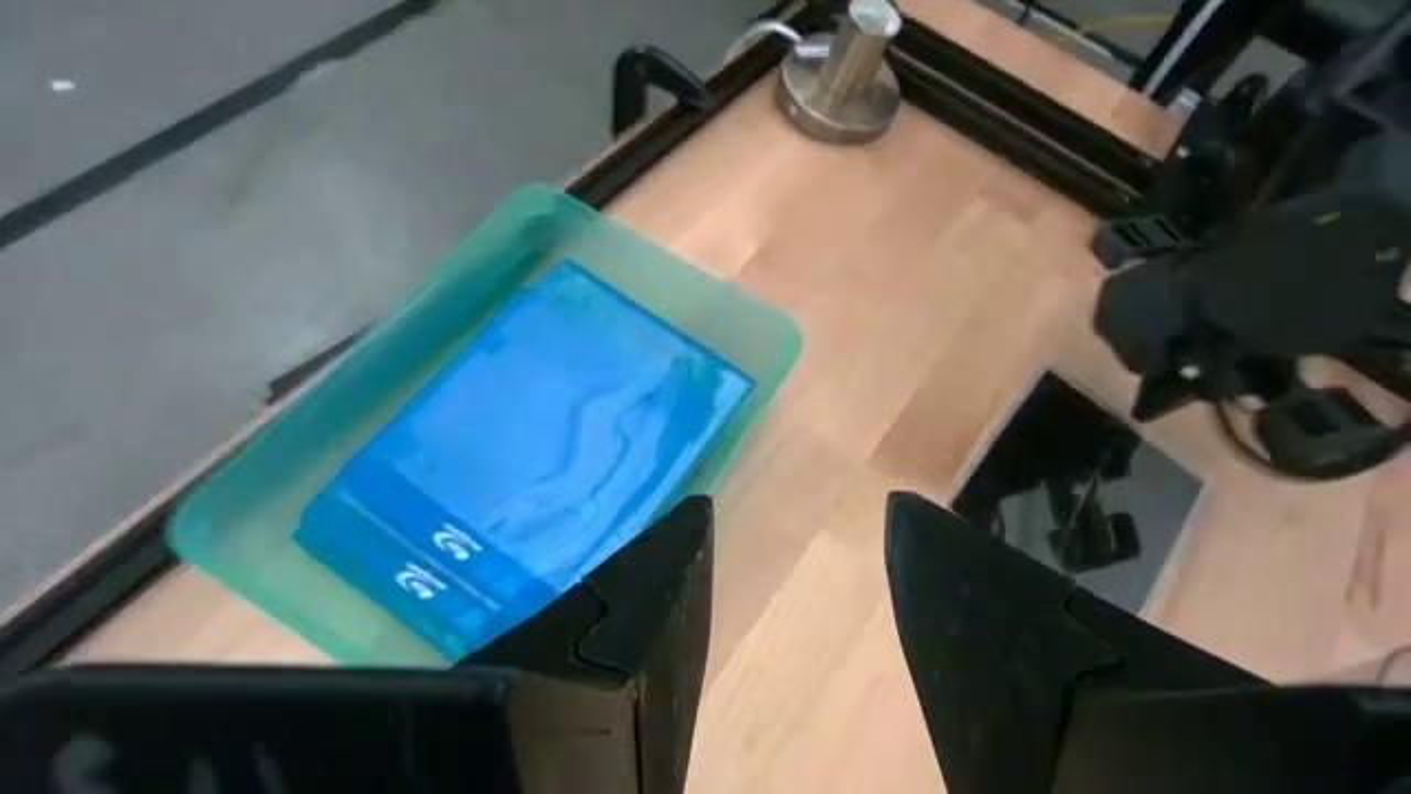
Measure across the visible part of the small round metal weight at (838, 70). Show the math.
True span ≈ 9.3 cm
Endpoints: (782, 69), (892, 72)
Span in pixels = √((892 − 782)² + (72 − 69)²) = 110 px
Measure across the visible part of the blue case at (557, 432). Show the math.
True span ≈ 20.5 cm
Endpoints: (383, 605), (667, 325)
Span in pixels = √((667 − 383)² + (605 − 325)²) = 399 px
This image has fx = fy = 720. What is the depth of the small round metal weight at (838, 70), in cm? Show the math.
Distance = focal length × true span ÷ span in pixels = 720 × 9.3 ÷ 110 = 60.9 cm
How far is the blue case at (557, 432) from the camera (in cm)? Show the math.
Distance = focal length × true span ÷ span in pixels = 720 × 20.5 ÷ 399 = 37.0 cm
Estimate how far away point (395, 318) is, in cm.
37.0
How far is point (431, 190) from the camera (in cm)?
158.8
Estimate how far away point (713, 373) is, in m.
0.399
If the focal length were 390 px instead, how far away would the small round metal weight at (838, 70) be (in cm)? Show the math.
Distance = focal length × true span ÷ span in pixels = 390 × 9.3 ÷ 110 = 33.0 cm
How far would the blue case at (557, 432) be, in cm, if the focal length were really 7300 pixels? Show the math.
Distance = focal length × true span ÷ span in pixels = 7300 × 20.5 ÷ 399 = 375.1 cm
